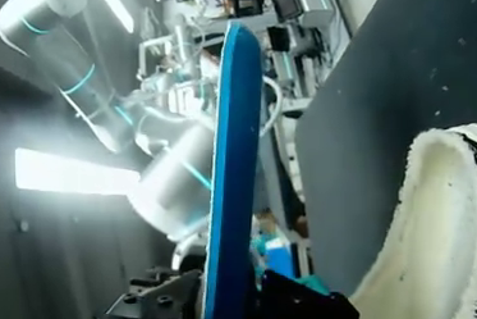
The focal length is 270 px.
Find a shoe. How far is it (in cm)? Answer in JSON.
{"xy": [454, 246], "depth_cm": 10.5}
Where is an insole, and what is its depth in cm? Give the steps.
Pixel: (230, 183)
Edges: (206, 249), (249, 251)
Apparent size = √((249 − 206)² + (251 − 249)²) = 43 px
Actual size ≈ 1.2 cm
Depth = focal length × actual size / apparent size = 270 × 1.2 / 43 = 7.5 cm
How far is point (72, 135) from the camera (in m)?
3.19
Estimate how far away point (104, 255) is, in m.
3.70
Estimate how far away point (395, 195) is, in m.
0.22
